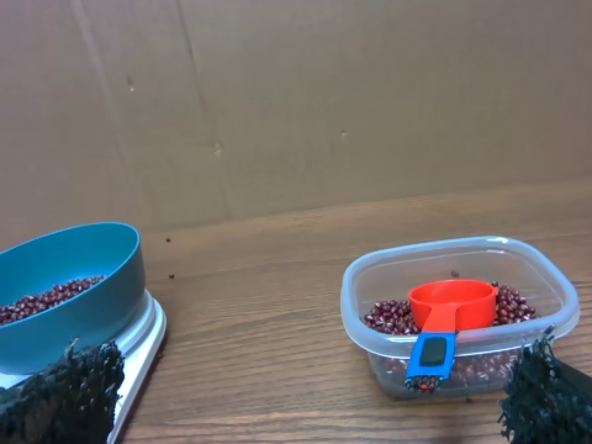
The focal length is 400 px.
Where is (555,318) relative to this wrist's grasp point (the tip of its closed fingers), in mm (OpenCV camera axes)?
(154, 25, 141)

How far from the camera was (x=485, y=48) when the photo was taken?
0.515 meters

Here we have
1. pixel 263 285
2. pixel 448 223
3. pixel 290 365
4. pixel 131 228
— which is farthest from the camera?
pixel 448 223

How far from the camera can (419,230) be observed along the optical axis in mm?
513

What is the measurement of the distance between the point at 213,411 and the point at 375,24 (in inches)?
18.98

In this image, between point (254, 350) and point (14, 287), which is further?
point (14, 287)

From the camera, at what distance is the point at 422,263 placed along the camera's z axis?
1.109 feet

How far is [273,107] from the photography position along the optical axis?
57.2cm

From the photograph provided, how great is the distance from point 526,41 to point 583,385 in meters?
0.571

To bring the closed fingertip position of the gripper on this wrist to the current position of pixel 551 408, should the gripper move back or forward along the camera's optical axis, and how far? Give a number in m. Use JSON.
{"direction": "back", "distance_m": 0.018}

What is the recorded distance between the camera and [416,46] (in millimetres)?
521

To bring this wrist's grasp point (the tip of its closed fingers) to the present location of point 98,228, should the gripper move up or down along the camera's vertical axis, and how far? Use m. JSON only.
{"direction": "up", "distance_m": 0.027}

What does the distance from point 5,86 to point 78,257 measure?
1.074 feet

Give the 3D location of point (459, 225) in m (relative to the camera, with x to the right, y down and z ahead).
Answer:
(0.212, 0.004, 0.505)

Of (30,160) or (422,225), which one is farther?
(30,160)

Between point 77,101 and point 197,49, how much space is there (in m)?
0.197

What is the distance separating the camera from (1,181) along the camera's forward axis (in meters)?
0.654

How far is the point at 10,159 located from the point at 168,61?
0.994 ft

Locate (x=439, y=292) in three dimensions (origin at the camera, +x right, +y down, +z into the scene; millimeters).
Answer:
(113, 56, 307)

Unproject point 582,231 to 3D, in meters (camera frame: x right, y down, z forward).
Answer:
(0.333, 0.011, 0.441)

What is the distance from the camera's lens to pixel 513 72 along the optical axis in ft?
1.718

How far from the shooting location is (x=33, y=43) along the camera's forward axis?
0.561 metres

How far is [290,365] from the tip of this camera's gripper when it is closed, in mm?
264

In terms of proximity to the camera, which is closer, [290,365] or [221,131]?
[290,365]

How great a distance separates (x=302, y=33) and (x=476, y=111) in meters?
0.265

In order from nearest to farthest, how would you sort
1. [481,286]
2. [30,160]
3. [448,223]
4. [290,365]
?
[481,286] → [290,365] → [448,223] → [30,160]

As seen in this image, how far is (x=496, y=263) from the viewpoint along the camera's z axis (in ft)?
1.074
